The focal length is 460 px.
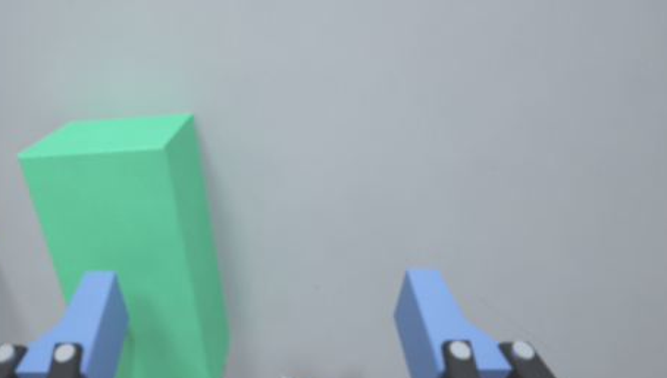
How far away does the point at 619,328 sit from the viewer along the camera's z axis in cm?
20.4

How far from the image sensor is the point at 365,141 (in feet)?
0.55

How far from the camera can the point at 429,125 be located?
6.49 inches

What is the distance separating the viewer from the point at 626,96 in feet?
0.54

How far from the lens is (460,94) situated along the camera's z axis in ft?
0.53

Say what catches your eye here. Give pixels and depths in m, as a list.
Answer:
- box (143, 234): 0.138 m

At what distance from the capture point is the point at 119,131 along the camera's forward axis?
14.1 cm

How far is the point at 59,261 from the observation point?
0.14 m
